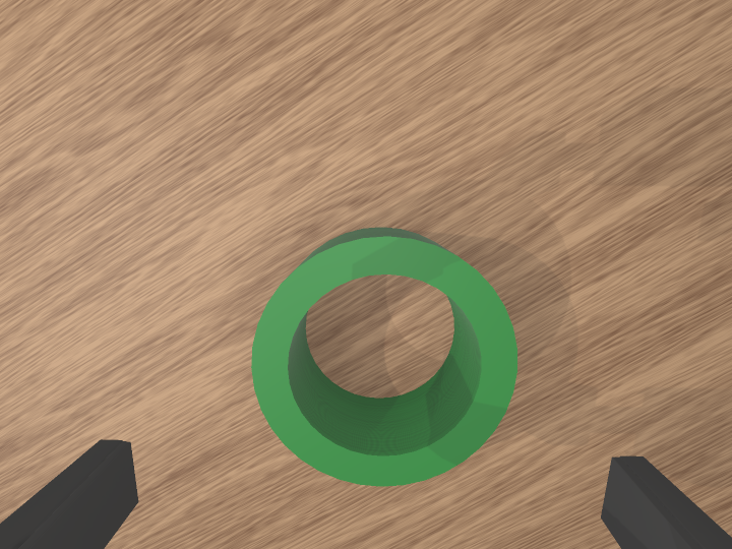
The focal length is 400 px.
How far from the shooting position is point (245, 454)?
21.6cm

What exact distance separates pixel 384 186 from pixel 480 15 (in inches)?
3.33

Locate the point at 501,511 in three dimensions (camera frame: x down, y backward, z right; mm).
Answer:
(134, -223, 76)

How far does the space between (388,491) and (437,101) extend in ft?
0.67

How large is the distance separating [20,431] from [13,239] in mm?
104

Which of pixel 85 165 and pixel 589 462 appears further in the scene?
pixel 589 462

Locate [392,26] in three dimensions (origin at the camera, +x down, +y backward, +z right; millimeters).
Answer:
(-110, -176, 12)

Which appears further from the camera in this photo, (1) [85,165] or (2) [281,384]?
(1) [85,165]

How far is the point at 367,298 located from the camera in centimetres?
19.9

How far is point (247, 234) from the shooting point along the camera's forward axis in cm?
19.3

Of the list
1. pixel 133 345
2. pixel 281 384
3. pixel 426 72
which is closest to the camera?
pixel 281 384

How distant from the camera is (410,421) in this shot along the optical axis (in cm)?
18.3

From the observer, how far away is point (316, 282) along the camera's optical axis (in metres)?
0.15

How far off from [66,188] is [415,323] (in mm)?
181

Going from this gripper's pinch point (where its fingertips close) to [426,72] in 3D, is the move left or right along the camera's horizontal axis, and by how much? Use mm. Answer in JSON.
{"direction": "right", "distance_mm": 27}

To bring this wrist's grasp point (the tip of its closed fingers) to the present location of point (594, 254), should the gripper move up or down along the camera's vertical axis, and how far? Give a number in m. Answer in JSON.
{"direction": "up", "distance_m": 0.057}

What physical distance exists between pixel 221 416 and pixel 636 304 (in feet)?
0.73

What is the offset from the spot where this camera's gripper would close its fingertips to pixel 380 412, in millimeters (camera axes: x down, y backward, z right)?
(21, -105, 7)

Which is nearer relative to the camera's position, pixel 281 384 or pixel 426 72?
pixel 281 384

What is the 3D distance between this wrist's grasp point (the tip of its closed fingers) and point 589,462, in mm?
185

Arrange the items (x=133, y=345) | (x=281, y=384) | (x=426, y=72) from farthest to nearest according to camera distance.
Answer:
(x=133, y=345), (x=426, y=72), (x=281, y=384)

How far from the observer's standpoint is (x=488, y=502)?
22.2 centimetres

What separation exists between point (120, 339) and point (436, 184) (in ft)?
0.58

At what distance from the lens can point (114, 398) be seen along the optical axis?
0.686 feet

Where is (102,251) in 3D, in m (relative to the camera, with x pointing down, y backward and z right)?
(-0.011, -0.194, -0.130)

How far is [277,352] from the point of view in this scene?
0.15 meters

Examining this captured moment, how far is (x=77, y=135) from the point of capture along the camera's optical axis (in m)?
0.18
